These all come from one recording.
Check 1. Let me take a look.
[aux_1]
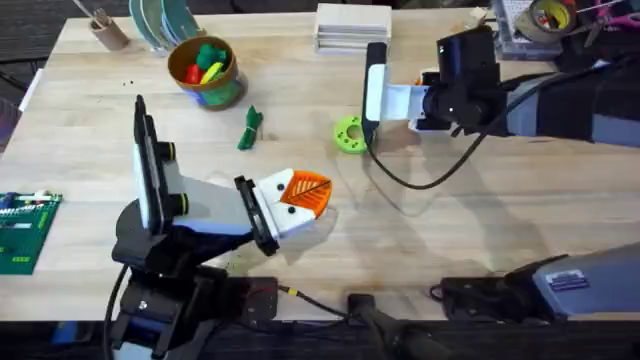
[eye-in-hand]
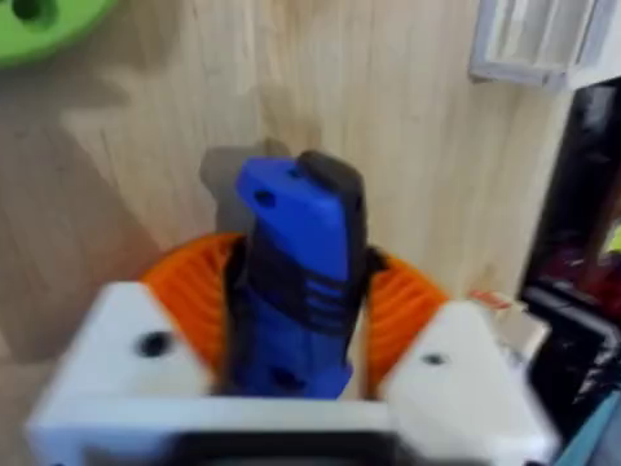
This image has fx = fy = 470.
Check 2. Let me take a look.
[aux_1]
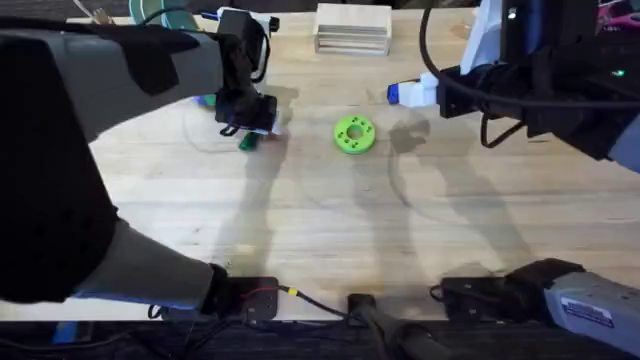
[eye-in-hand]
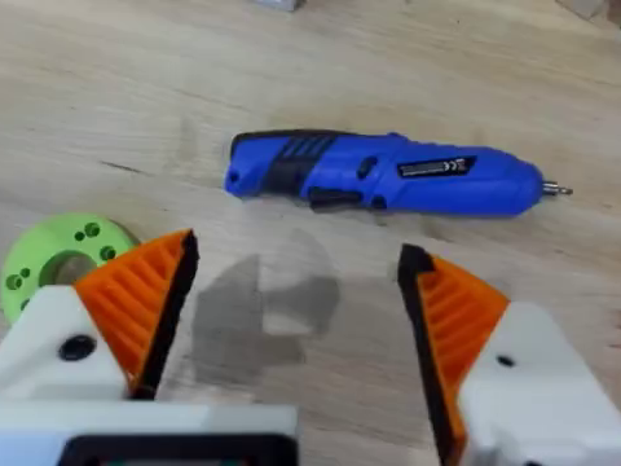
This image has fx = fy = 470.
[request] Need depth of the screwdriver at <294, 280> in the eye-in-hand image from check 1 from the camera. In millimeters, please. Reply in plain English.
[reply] Looking through the camera, the screwdriver at <294, 280> in the eye-in-hand image from check 1 is about 172 mm away.
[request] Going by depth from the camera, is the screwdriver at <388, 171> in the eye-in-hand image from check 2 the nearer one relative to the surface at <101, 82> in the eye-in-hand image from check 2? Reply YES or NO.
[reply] YES.
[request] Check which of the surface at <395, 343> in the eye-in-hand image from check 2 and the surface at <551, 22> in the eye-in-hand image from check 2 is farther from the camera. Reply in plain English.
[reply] From the camera's viewpoint, the farther of the surface at <395, 343> in the eye-in-hand image from check 2 and the surface at <551, 22> in the eye-in-hand image from check 2 is the surface at <551, 22> in the eye-in-hand image from check 2.
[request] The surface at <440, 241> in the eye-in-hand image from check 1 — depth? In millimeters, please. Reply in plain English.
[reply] Measured from the camera, the surface at <440, 241> in the eye-in-hand image from check 1 is 333 mm away.
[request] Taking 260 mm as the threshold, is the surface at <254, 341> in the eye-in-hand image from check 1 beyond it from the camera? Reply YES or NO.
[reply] NO.
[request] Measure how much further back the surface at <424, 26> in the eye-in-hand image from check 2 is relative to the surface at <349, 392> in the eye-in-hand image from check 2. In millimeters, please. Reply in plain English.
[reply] The offset in depth of the surface at <424, 26> in the eye-in-hand image from check 2 relative to the surface at <349, 392> in the eye-in-hand image from check 2 is 52 mm.
